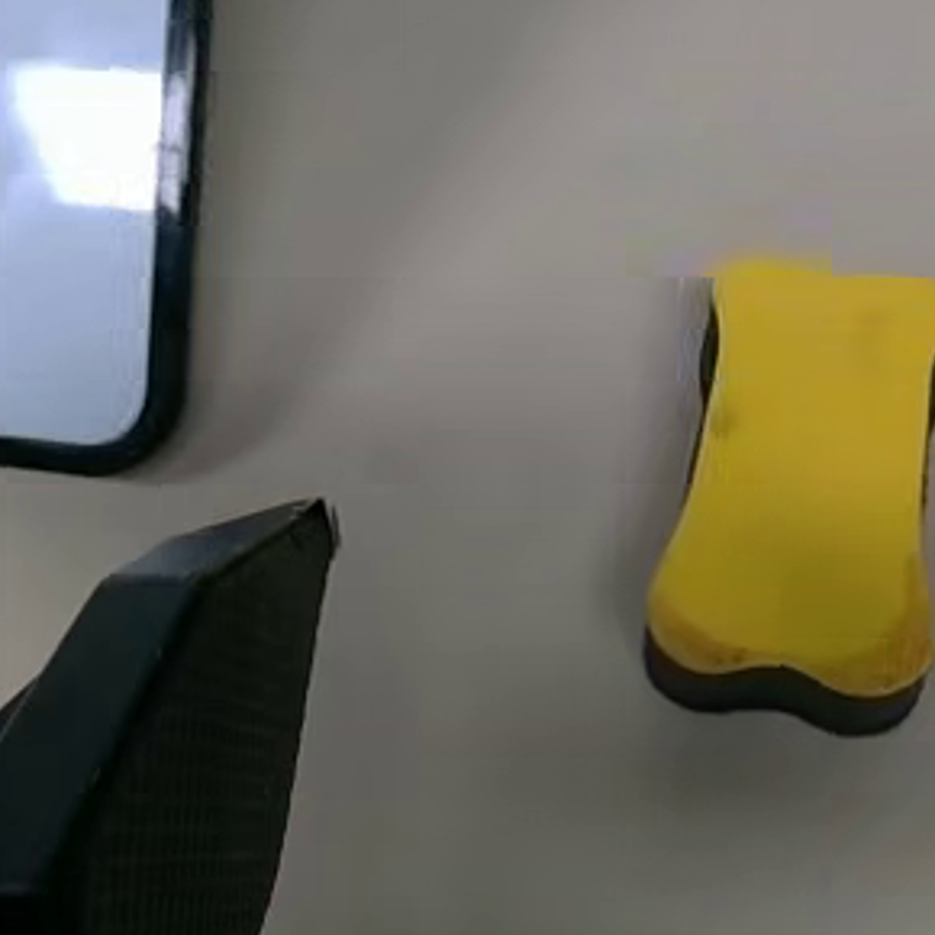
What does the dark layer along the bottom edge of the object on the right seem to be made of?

It seems to be made of a soft material such as foam or felt.

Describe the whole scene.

A yellow eraser-like object with a dark underside lies on a plain grey surface at the right. Part of a shiny, pale panel with a black rounded border shows at the top left, reflecting a bright light. A black, ridged gripper finger reaches in from the lower left.

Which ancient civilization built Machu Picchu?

The Inca

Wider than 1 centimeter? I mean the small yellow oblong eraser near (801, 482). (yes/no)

yes

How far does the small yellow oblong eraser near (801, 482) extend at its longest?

6.7 centimeters

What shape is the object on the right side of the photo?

It is oblong with a narrower middle and a wavy, flared lower end, a bit like a bone.

